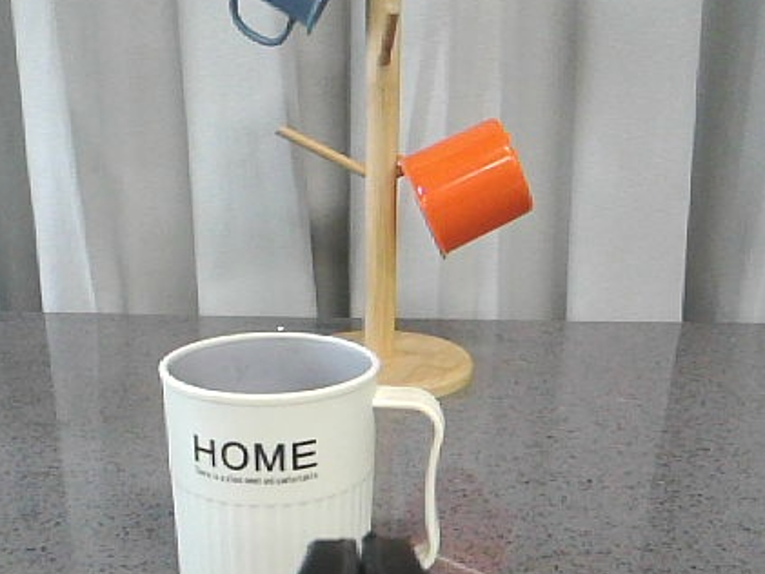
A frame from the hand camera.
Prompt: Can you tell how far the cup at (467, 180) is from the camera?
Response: Around 559 millimetres.

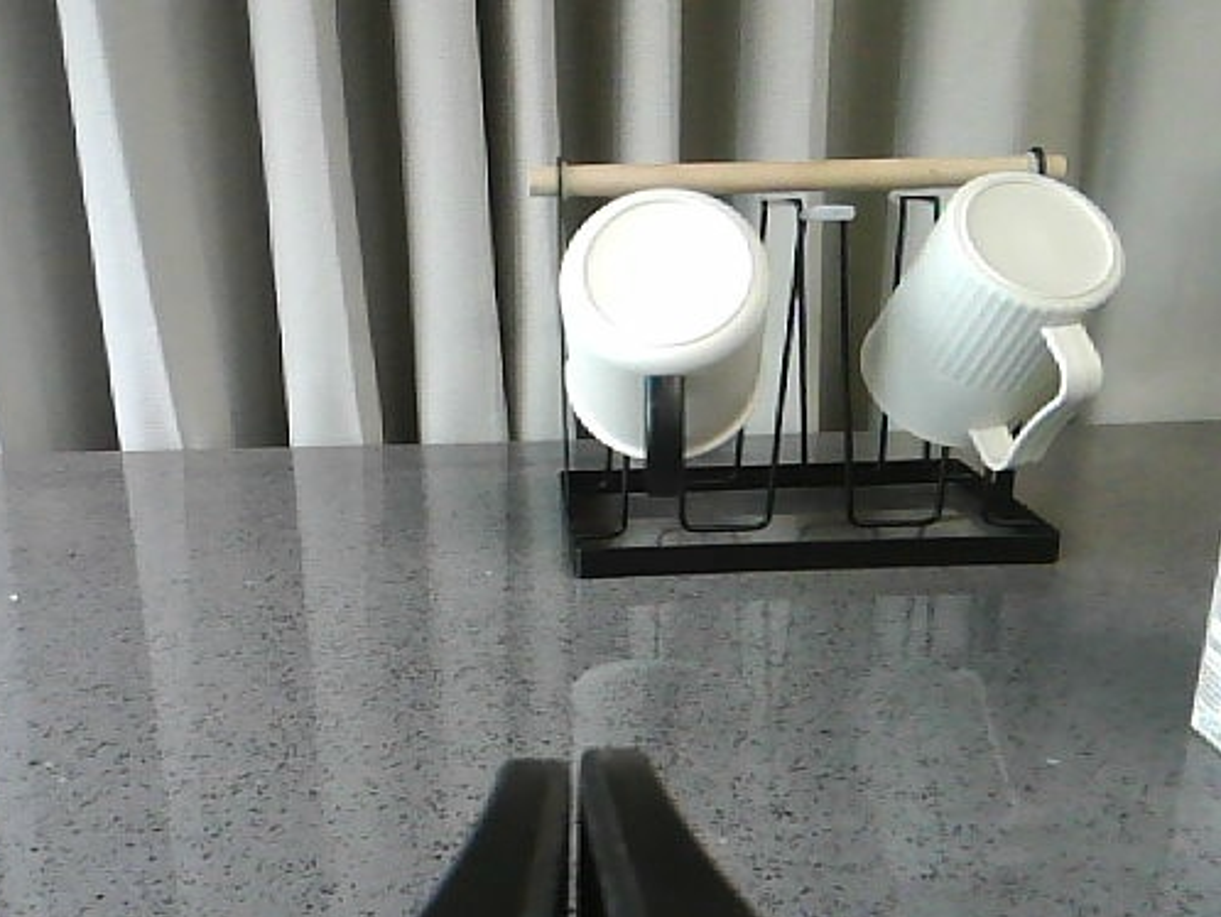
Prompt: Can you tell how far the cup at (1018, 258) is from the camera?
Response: Around 486 millimetres.

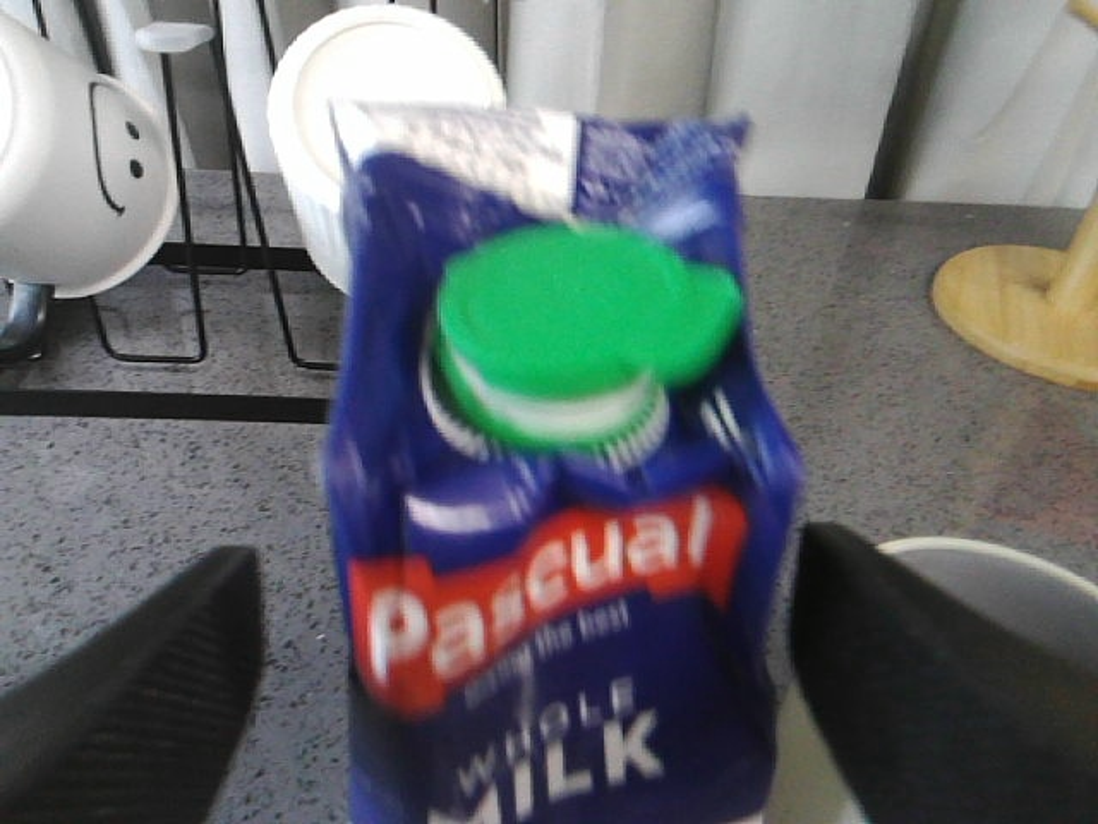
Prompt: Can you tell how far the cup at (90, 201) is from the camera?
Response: Around 275 millimetres.

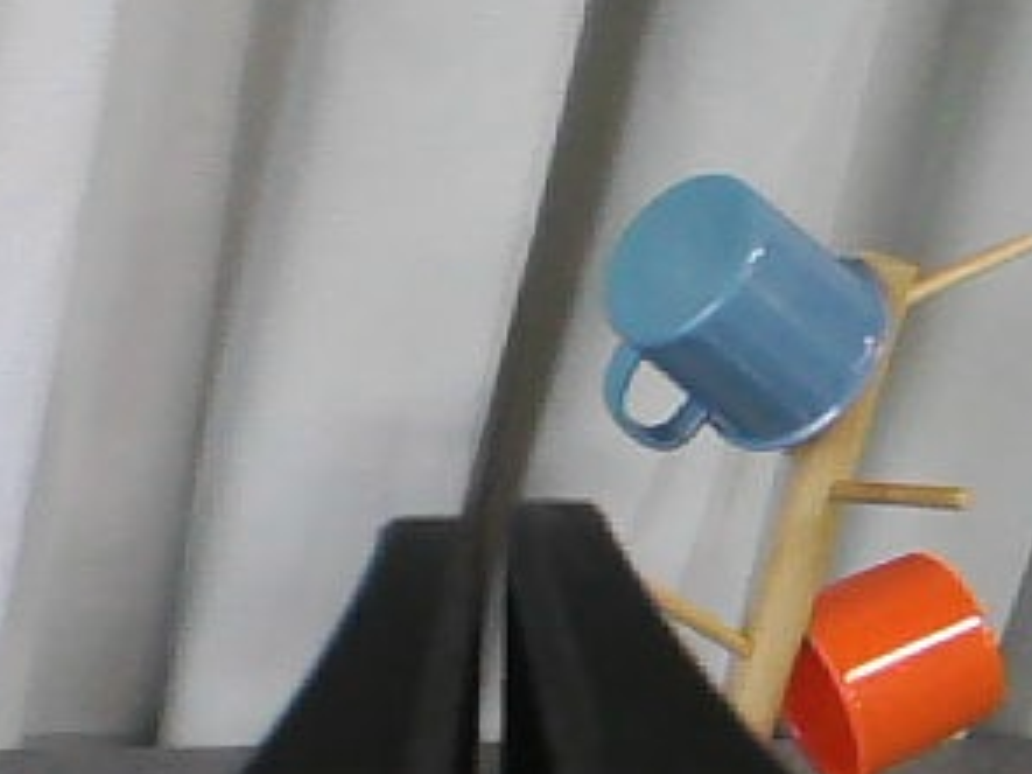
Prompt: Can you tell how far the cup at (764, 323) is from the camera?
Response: Around 533 millimetres.

